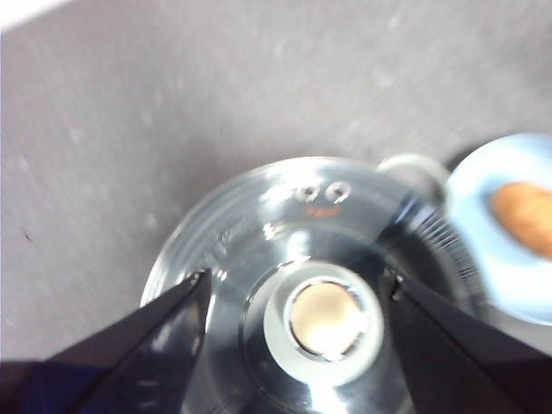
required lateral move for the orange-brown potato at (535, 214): Right.
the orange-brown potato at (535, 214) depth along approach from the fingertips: 0.25 m.
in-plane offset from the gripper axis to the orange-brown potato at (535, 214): Right by 0.23 m, down by 0.08 m.
